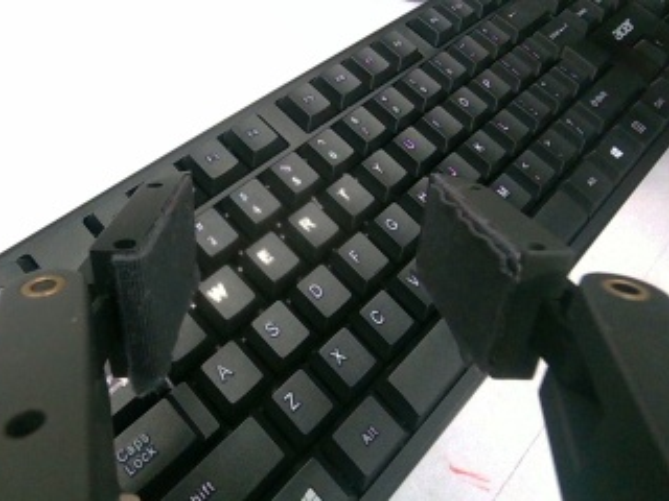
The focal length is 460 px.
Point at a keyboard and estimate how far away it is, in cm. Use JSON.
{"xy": [527, 97], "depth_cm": 19.7}
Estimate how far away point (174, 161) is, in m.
0.158
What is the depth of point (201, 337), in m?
0.130
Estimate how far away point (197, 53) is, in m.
0.211
